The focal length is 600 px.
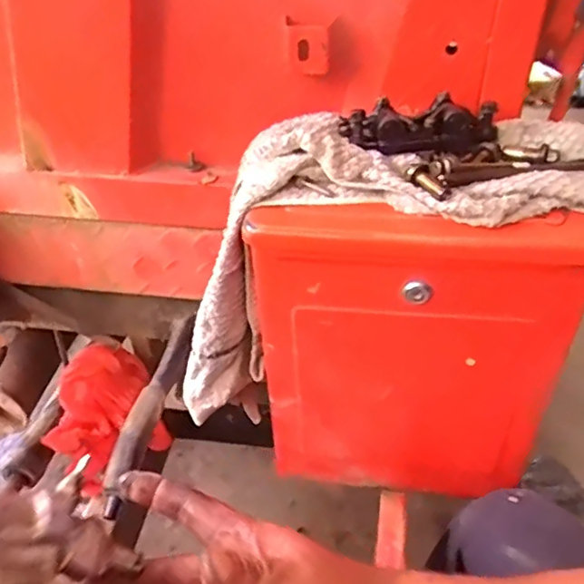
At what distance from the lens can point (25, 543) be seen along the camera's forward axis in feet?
0.939

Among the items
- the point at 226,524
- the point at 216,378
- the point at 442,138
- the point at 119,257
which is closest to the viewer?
the point at 226,524

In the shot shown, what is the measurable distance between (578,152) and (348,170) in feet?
0.635

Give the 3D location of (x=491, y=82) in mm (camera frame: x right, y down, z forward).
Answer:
(182, -191, 545)

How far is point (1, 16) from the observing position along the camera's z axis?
0.587 m

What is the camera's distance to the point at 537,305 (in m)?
0.474

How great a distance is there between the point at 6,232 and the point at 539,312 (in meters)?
0.657

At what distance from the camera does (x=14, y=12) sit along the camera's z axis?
1.895 ft

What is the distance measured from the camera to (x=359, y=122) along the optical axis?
505 millimetres

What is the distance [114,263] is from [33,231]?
0.382 ft

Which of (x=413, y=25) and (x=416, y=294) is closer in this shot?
(x=416, y=294)

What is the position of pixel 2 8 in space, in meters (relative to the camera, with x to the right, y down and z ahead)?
(-0.281, -0.275, 0.582)

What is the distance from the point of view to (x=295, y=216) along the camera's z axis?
0.471 metres

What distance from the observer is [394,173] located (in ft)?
1.527

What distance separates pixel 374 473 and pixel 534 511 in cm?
15.9

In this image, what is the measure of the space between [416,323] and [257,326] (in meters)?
0.143

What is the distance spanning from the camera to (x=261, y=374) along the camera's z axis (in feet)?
1.908

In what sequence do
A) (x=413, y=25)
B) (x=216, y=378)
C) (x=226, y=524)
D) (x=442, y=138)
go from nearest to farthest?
(x=226, y=524)
(x=442, y=138)
(x=216, y=378)
(x=413, y=25)

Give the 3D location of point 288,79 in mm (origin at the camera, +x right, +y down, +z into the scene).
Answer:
(-3, -207, 584)

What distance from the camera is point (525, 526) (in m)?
0.552

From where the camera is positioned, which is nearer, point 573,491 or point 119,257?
point 119,257

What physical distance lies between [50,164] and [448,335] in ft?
1.520

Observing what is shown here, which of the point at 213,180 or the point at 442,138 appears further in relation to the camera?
the point at 213,180
